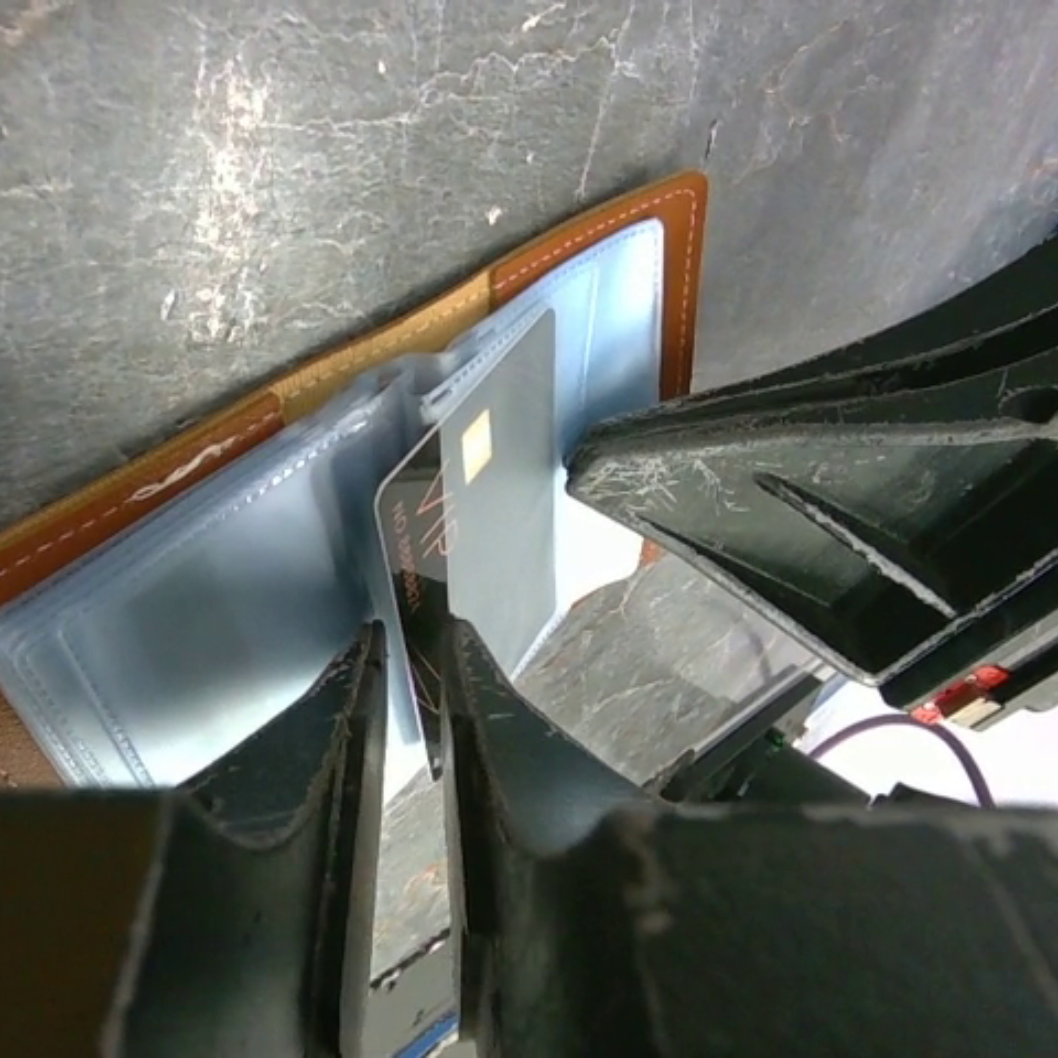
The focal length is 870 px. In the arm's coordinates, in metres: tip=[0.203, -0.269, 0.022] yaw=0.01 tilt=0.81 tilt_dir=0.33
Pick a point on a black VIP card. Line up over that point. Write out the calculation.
Black VIP card: pixel (468, 501)
Where the gripper would land: (397, 637)
Error right in the picture ≈ 0.018 m
Error up in the picture ≈ 0.020 m
Picture right, in the arm's axes = (cos(yaw), sin(yaw)) = (cos(0.01), sin(0.01)) = (1.000, 0.010)
Picture up, in the arm's axes = (-sin(yaw), cos(yaw)) = (-0.010, 1.000)
Move = error right × picture right + error up × picture up = 0.018 × (1.000, 0.010) + 0.020 × (-0.010, 1.000) = (0.018, 0.020) m
Target = tip + move = (0.203, -0.269) + (0.018, 0.020) = (0.221, -0.249) m
Distance to move = √(0.018² + 0.020²) = 0.027 m
Lined up to begin with (within 0.02 m)? 0.027 ≥ 0.02, so no
